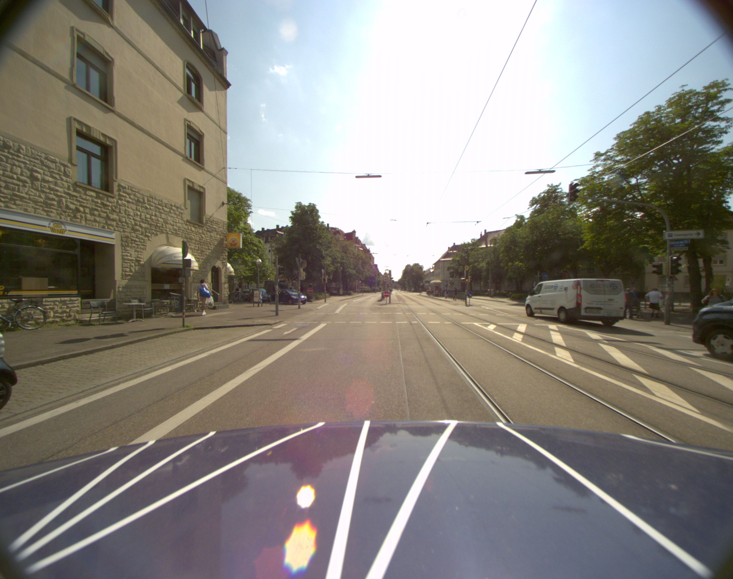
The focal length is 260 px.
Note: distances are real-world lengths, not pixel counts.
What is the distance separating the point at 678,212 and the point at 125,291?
1193 inches

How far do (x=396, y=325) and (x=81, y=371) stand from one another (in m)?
9.63

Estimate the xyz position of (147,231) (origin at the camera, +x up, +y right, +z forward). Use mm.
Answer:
(2846, -10234, 11959)

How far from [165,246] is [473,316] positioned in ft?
55.3

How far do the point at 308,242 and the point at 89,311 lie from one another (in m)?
25.2

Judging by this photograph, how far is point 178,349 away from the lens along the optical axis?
736 cm

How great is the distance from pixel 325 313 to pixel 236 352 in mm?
10341

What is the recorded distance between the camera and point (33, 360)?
5581mm

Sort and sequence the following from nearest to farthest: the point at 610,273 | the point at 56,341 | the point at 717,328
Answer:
the point at 717,328
the point at 56,341
the point at 610,273

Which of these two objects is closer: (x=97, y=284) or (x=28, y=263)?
(x=97, y=284)

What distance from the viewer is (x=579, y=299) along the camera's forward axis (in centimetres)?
1041

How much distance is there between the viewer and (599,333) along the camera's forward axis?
983 cm

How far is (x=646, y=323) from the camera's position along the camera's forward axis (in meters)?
13.1

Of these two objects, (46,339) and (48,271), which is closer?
(46,339)

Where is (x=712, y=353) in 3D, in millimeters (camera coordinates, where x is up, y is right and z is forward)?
(-1362, 7712, 5761)

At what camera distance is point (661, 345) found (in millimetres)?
7846

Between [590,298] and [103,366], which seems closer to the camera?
[103,366]

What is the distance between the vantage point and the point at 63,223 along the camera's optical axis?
8887 millimetres

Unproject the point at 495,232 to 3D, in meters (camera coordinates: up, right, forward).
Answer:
(17.41, 37.04, 74.97)

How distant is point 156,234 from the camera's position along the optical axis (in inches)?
487

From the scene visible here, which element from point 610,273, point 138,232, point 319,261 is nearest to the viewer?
point 138,232

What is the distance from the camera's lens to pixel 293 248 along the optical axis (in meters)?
32.9

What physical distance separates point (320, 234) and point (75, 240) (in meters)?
27.7
